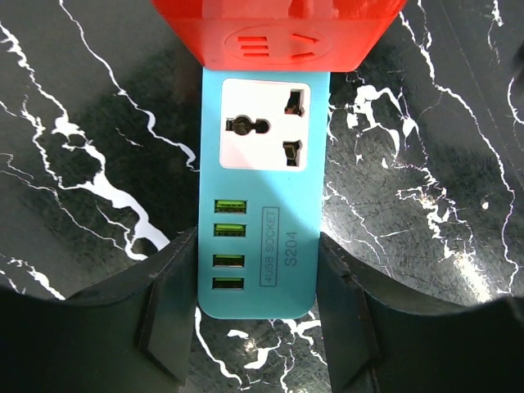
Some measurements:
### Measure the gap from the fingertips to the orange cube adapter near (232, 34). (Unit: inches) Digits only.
3.6

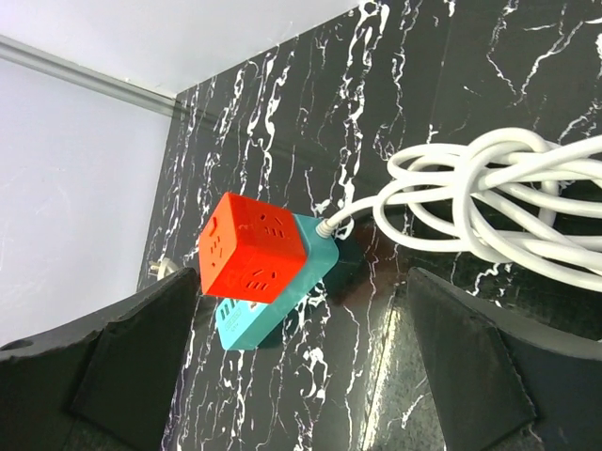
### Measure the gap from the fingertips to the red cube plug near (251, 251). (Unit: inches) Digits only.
4.3

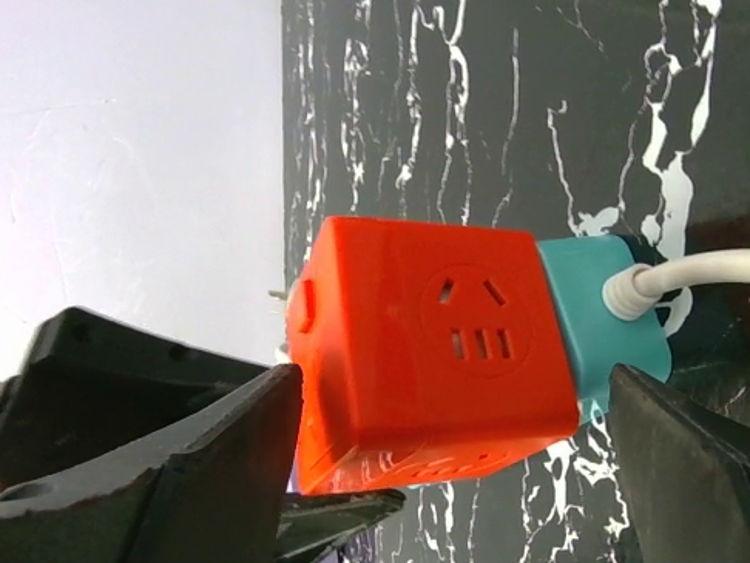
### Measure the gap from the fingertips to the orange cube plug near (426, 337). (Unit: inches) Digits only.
0.5

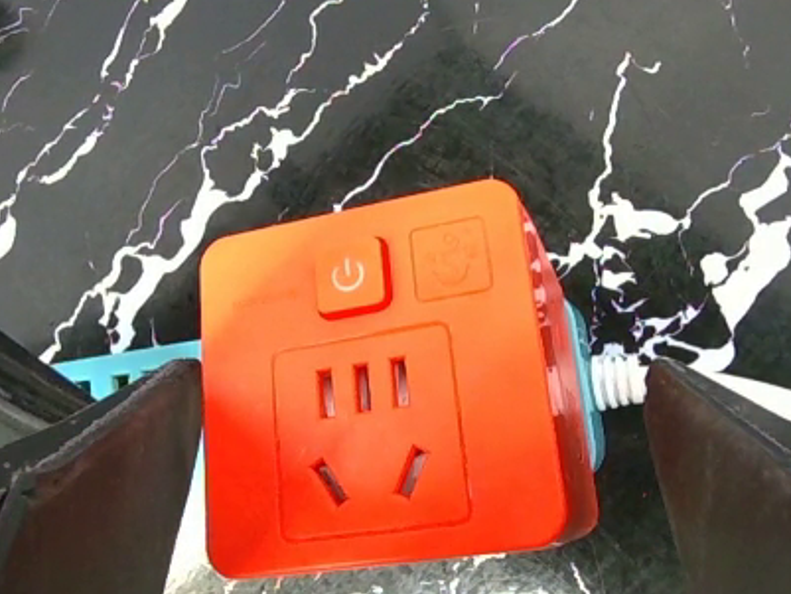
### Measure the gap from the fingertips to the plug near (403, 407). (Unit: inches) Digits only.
1.1

